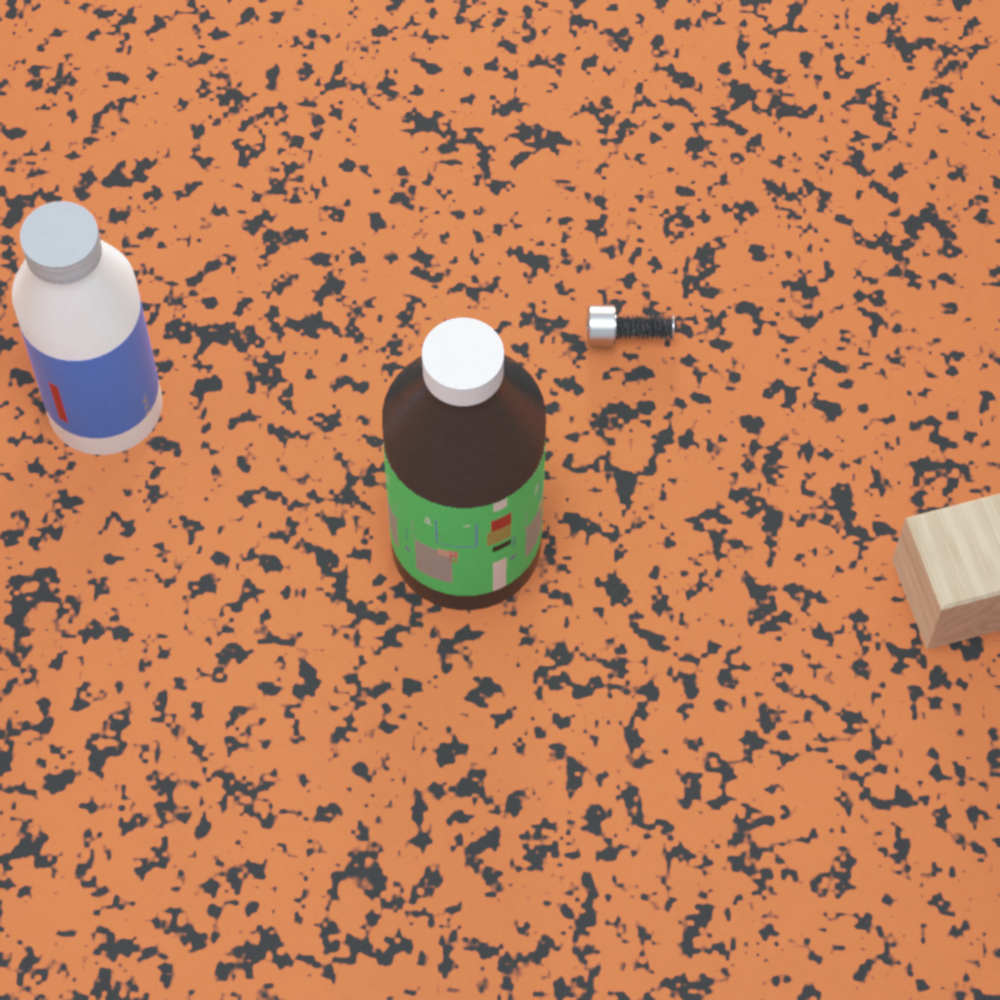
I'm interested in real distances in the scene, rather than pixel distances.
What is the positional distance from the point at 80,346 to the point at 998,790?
0.409 meters

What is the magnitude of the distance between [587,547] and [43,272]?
25.6 centimetres

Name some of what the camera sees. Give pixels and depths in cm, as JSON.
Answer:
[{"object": "bolt", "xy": [618, 327], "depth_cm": 115.0}]

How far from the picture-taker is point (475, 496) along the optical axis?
100.9cm

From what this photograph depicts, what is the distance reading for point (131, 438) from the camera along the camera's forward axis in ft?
3.709

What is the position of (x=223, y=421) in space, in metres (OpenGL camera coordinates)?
(-0.119, 0.034, -1.143)

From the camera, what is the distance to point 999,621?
108.9cm

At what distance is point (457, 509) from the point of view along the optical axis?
1.018m

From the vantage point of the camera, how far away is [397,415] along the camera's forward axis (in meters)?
1.006

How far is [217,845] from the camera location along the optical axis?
1.057 meters

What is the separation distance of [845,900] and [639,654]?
0.132 m

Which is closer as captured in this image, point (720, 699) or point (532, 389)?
point (532, 389)

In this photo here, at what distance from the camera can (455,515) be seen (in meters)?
1.023

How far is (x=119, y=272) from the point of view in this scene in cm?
105.1

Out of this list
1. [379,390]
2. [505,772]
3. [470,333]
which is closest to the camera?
[470,333]

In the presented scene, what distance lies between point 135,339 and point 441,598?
16.4 centimetres

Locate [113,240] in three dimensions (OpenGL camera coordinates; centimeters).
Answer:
(-17.2, 11.6, -118.3)

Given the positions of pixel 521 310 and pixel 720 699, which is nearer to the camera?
pixel 720 699
